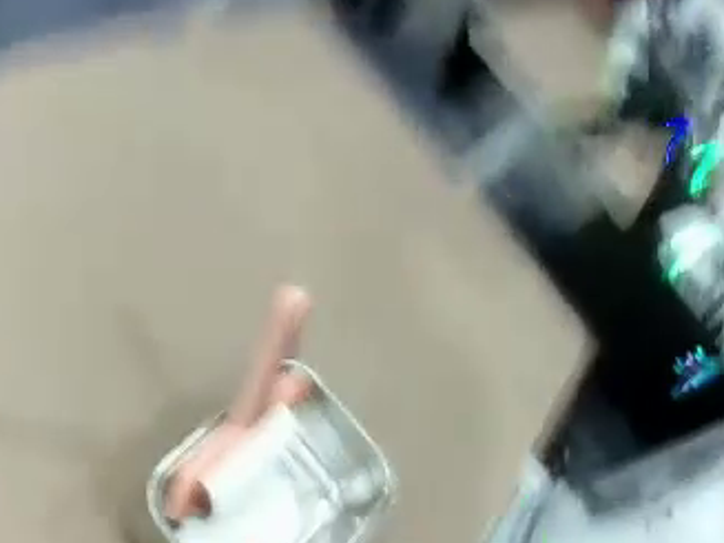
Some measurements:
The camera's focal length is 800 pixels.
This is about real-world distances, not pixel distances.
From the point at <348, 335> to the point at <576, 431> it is 1.822 m.
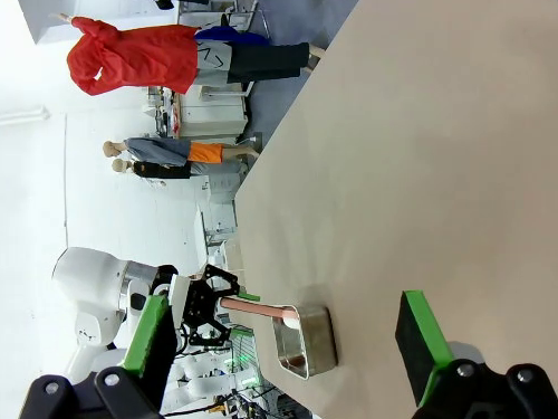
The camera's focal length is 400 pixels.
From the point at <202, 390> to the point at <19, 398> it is 3.954 m.
